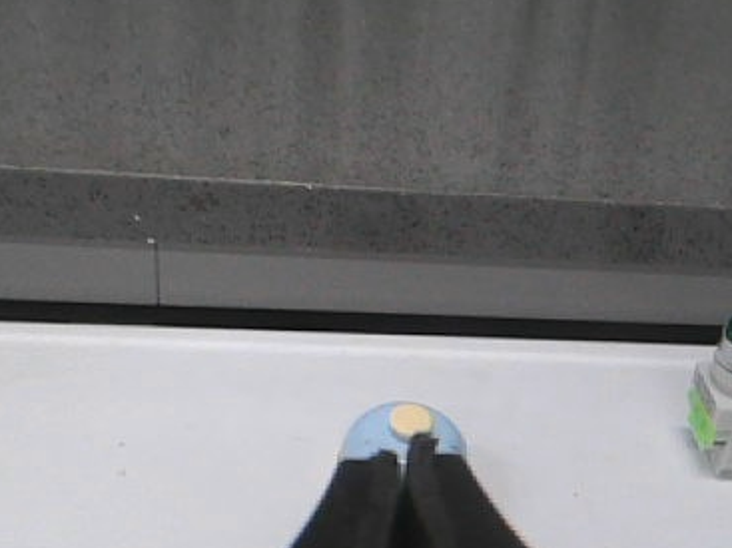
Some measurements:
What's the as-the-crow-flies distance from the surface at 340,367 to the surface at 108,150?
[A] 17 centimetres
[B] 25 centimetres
A
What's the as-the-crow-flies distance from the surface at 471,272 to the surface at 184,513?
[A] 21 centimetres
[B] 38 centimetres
A
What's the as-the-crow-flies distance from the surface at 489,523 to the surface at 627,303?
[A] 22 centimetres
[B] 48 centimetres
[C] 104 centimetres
B
